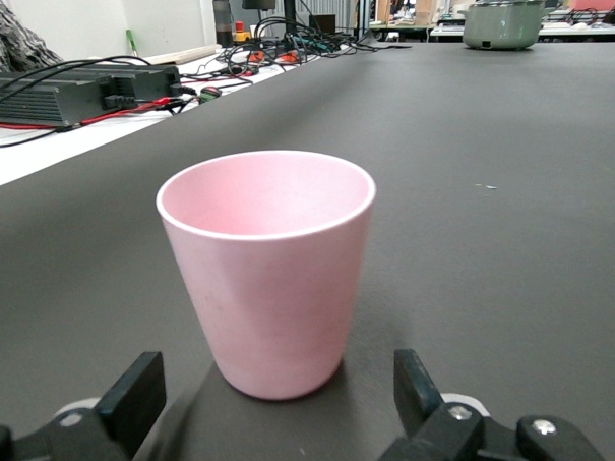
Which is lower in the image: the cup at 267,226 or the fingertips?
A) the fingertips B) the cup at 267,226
A) the fingertips

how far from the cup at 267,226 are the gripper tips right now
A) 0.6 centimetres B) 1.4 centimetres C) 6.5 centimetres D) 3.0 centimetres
C) 6.5 centimetres

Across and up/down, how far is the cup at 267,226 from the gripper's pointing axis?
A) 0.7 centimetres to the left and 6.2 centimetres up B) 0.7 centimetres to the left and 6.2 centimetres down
A) 0.7 centimetres to the left and 6.2 centimetres up

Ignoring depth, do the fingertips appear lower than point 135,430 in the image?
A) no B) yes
A) no

